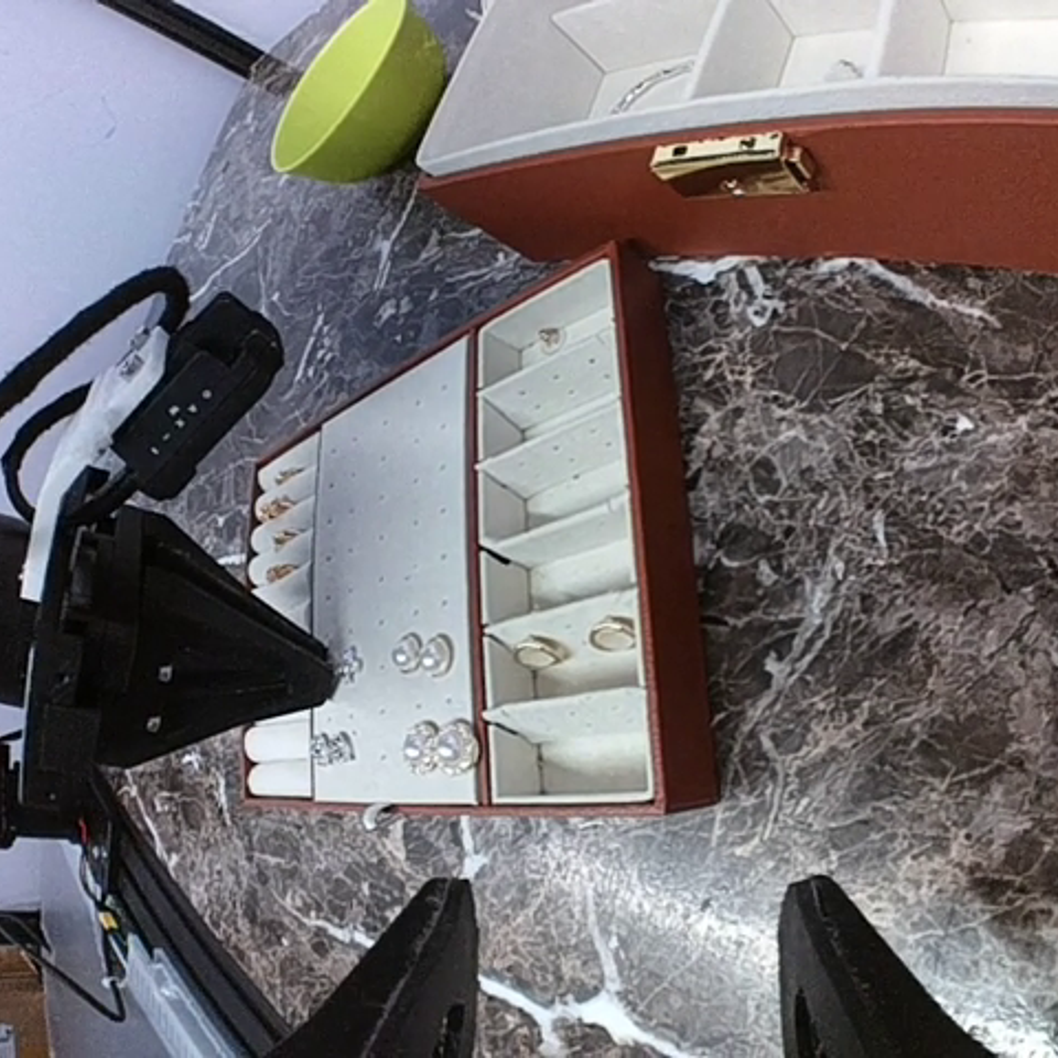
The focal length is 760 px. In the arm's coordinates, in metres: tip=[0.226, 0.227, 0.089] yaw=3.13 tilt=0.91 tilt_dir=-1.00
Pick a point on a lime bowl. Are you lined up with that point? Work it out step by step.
Lime bowl: pixel (362, 91)
Going straight down, the gripper lands at: (839, 837)
Offset right in the image ~ -0.164 m
Offset up in the image ~ 0.294 m
Image right, in the arm's axes = (cos(yaw), sin(yaw)) = (cos(3.13), sin(3.13)) = (-1.000, 0.012)
Image up, in the arm's axes = (-sin(yaw), cos(yaw)) = (-0.012, -1.000)
Move = offset right * image right + offset up * image up = -0.164 * (-1.000, 0.012) + 0.294 * (-0.012, -1.000) = (0.160, -0.296) m
New position = tip + move = (0.226, 0.227) + (0.160, -0.296) = (0.386, -0.069) m
Length of the move = sqrt(0.160**2 + (-0.296)**2) = 0.336 m
Lined up (within 0.02 m)? 0.336 >= 0.02, so no
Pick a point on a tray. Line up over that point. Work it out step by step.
Tray: pixel (673, 554)
Going straight down, the gripper lands at: (839, 837)
Offset right in the image ~ -0.036 m
Offset up in the image ~ 0.070 m
Image right, in the arm's axes = (cos(yaw), sin(yaw)) = (cos(3.13), sin(3.13)) = (-1.000, 0.012)
Image up, in the arm's axes = (-sin(yaw), cos(yaw)) = (-0.012, -1.000)
Move = offset right * image right + offset up * image up = -0.036 * (-1.000, 0.012) + 0.070 * (-0.012, -1.000) = (0.035, -0.070) m
New position = tip + move = (0.226, 0.227) + (0.035, -0.070) = (0.261, 0.157) m
Length of the move = sqrt(0.035**2 + (-0.070)**2) = 0.078 m
Lined up to begin with (within 0.02 m)? 0.078 >= 0.02, so no
